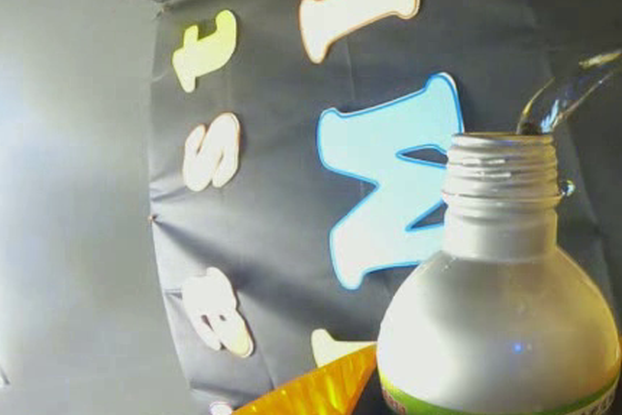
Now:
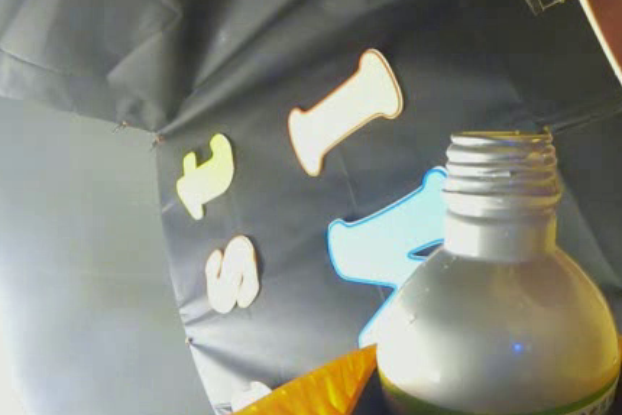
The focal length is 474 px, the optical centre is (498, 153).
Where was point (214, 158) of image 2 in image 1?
[217, 33]
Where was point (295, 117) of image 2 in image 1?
[308, 4]
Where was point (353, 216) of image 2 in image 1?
[349, 107]
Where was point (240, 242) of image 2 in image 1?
[227, 119]
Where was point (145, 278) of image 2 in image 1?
[120, 150]
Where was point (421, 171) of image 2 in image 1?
[426, 77]
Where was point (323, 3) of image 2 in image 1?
out of view
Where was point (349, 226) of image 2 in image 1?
[342, 116]
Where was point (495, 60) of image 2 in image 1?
out of view
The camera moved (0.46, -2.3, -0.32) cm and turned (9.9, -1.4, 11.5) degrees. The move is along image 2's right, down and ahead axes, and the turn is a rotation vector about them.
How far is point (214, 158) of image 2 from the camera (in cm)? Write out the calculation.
Match in image 1: (217, 33)
Lens distortion: too large to triangulate
Depth by eye: about 106.3 cm
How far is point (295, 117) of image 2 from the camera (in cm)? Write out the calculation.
Match in image 1: (308, 4)
Lens distortion: too large to triangulate
Depth by eye: about 94.7 cm
